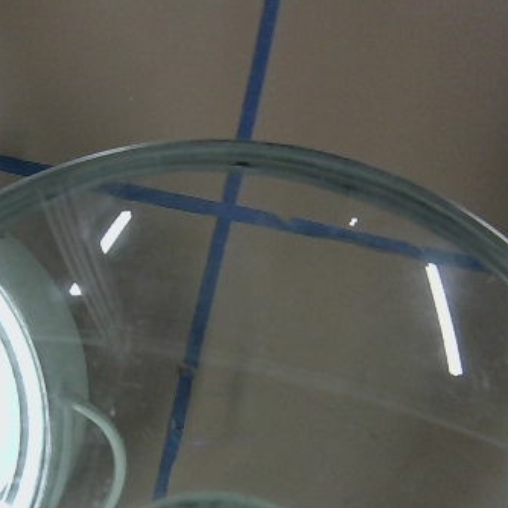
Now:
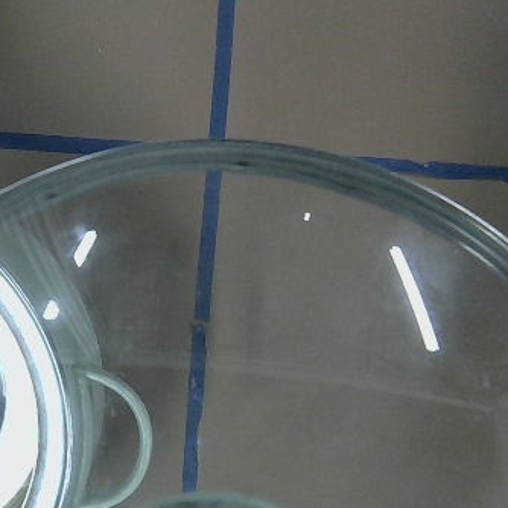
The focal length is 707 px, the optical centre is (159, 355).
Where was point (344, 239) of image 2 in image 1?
[337, 308]
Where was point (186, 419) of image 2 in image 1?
[163, 459]
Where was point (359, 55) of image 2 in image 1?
[374, 137]
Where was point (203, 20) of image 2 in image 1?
[231, 84]
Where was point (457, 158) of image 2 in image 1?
hidden
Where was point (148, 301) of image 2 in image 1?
[142, 341]
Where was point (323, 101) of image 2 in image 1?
hidden
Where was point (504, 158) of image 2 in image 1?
hidden
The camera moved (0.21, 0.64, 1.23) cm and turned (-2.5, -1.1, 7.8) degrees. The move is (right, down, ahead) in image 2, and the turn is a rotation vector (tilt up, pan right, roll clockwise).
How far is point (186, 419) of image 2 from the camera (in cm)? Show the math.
Same point in image 1: (163, 459)
Lens distortion: small
With the camera's turn undone = (163, 459) rotated by (2.5, 1.1, -7.8) degrees = (188, 425)
Parallax in y = 425 − 419 = 6 px, too small to triangulate
Estimated depth ≈ 46.3 cm
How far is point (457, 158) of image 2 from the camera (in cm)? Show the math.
Same point in image 1: hidden, so can't triangulate
Estimated depth ≈ 43.6 cm
